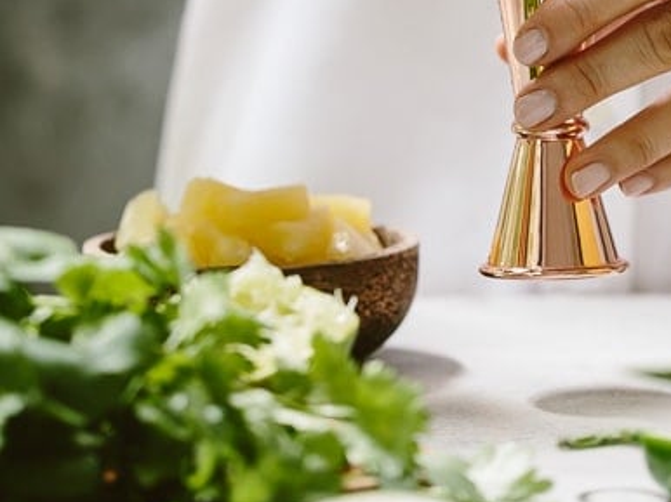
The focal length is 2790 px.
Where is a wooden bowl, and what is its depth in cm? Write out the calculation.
Location: (355, 280)
Edges: (84, 245), (414, 290)
Size in the image = √((414 − 84)² + (290 − 245)²) = 333 px
True size ≈ 9.2 cm
Depth = focal length × true size / size in the image = 2790 × 9.2 / 333 = 77.1 cm
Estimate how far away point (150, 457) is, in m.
0.605
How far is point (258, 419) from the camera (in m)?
0.610
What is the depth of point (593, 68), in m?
0.756
